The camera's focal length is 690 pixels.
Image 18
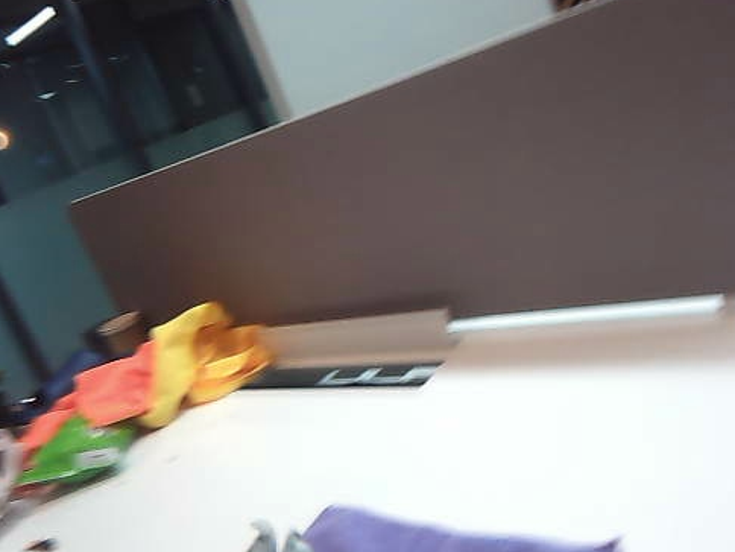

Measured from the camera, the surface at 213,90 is 176 in away.
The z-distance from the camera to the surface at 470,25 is 104 in.
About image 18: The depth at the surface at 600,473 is 23 in.
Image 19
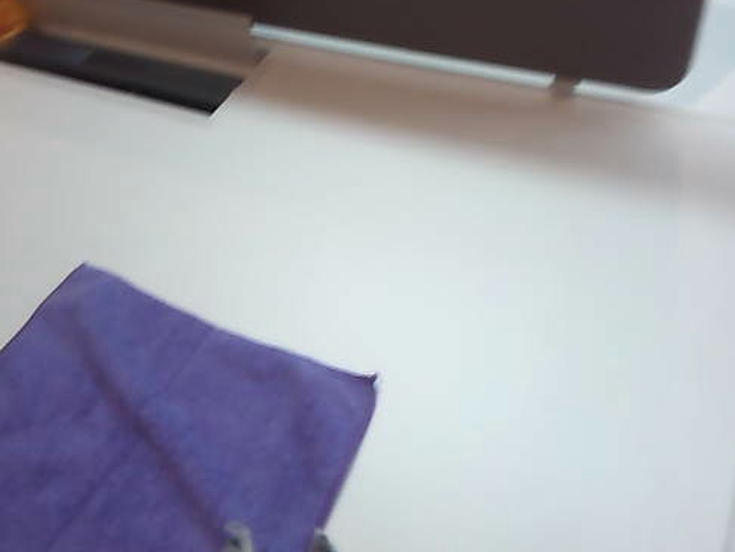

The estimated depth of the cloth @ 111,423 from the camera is 19 in.
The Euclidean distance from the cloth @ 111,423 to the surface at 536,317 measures 12 in.
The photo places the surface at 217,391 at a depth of 19 in.
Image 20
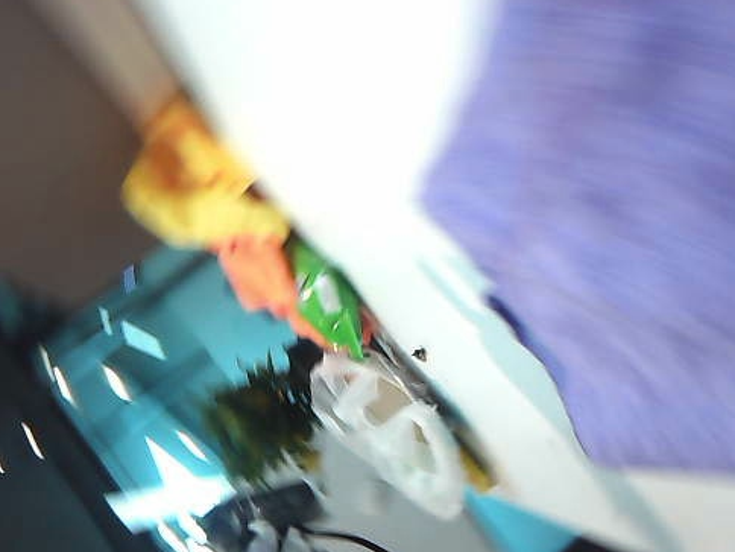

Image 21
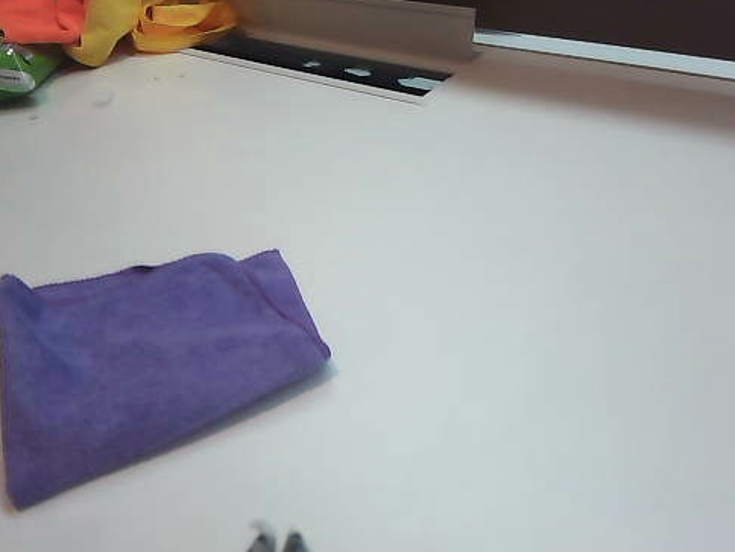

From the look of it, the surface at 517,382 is 15 in from the camera.
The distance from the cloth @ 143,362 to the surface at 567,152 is 15 in.
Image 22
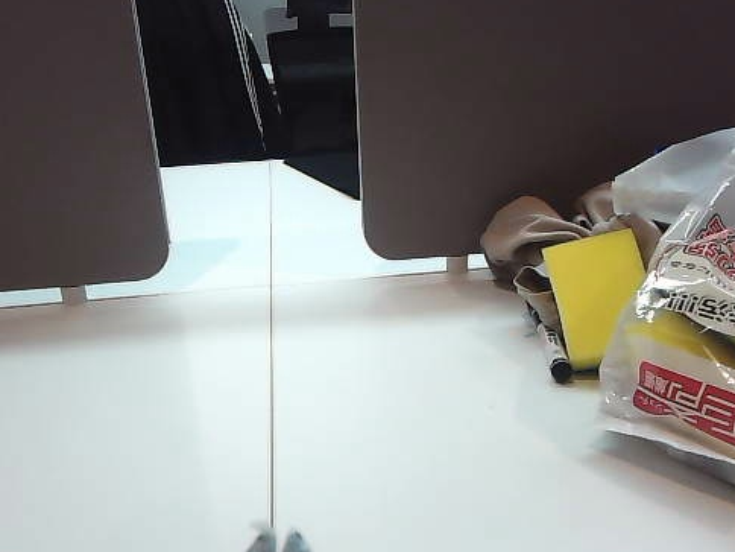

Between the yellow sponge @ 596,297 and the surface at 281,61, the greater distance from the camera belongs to the surface at 281,61.
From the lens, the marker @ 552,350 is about 22 in away.
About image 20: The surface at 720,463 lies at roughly 10 in from the camera.
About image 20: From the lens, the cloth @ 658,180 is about 7 in away.
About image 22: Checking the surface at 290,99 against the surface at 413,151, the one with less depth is the surface at 413,151.
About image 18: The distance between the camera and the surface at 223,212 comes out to 42 in.
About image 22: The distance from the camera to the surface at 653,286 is 18 in.
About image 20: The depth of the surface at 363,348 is 35 in.
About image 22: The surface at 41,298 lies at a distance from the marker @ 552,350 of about 21 in.
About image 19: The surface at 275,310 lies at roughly 21 in from the camera.
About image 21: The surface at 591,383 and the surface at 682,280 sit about 4 in from each other.
